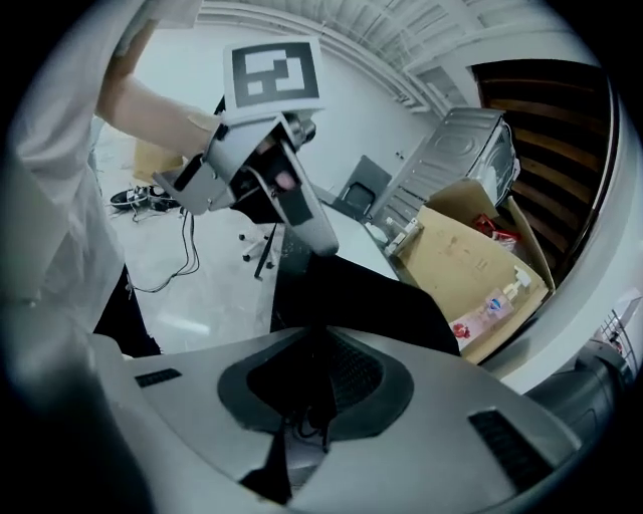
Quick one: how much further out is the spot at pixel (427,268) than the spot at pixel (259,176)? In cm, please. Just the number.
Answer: 37.5
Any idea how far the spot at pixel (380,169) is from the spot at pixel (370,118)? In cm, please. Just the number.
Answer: 77.9
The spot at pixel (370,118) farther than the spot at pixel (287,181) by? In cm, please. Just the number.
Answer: 162.2
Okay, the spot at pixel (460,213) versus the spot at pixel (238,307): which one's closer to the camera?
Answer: spot at pixel (460,213)
